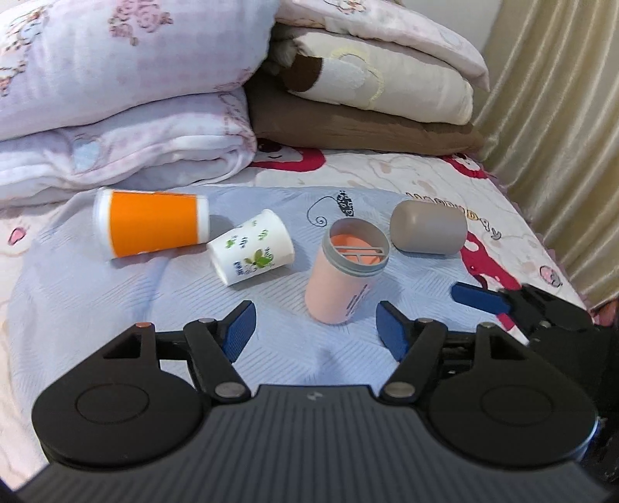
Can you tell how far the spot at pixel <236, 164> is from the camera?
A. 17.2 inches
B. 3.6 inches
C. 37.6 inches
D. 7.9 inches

A

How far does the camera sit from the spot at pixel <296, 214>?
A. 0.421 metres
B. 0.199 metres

A

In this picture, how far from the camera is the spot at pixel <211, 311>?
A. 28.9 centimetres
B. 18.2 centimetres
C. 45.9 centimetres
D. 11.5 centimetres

A

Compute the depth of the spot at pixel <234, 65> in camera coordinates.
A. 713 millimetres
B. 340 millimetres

B

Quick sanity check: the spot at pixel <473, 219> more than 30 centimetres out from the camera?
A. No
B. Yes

B

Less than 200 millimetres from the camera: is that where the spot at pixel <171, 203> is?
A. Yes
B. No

B

